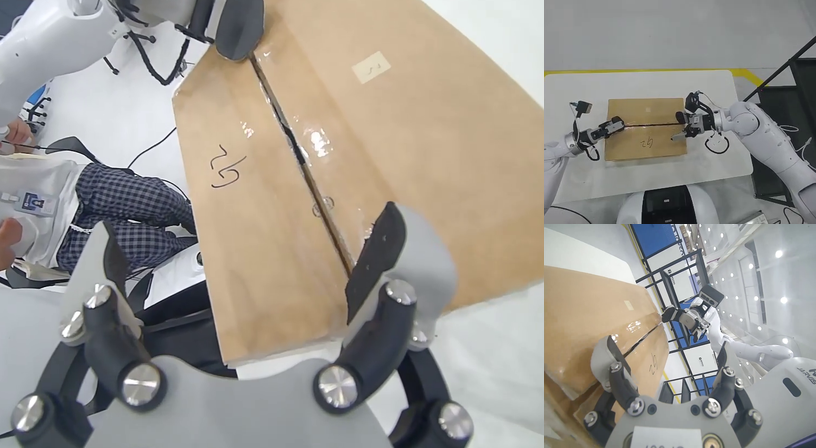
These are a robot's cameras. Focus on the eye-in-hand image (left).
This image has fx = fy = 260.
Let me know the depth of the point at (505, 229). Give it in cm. 12.8 centimetres
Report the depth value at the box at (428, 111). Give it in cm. 15.6 centimetres
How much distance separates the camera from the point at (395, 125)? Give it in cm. 16.4 centimetres
